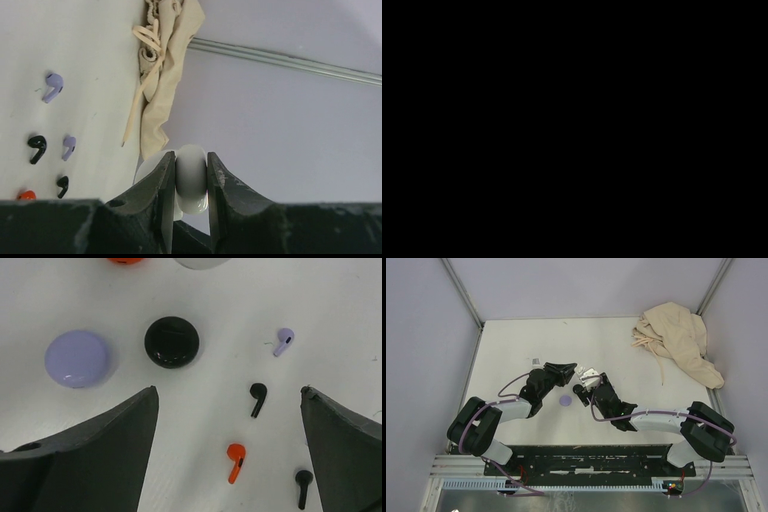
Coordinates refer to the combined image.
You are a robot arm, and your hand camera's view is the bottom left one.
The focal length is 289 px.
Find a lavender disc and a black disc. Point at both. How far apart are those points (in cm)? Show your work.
Lavender disc: pixel (77, 359), depth ≈ 23.1 cm
Black disc: pixel (172, 342), depth ≈ 25.3 cm
Difference across the image ≈ 7.4 cm
Depth difference = 25.3 - 23.1 = 2.2 cm
Total distance = sqrt(difference across the image^2 + depth difference^2) = sqrt(7.4^2 + 2.2^2) = 7.7 cm
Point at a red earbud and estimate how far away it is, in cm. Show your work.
Position in the image: (238, 461)
Edges: (236, 443), (236, 479)
Size in pixels = 479 - 443 = 36 px
True size ≈ 2.9 cm
Distance from the camera = focal length * true size / size in pixels = 289 * 2.9 / 36 = 23.3 cm
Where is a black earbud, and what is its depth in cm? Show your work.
Position in the image: (257, 398)
Edges: (258, 383), (258, 414)
Size in pixels = 414 - 383 = 31 px
True size ≈ 2.9 cm
Distance from the camera = focal length * true size / size in pixels = 289 * 2.9 / 31 = 27.0 cm
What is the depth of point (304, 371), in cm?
29.5
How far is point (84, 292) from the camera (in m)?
0.270
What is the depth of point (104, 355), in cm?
24.1
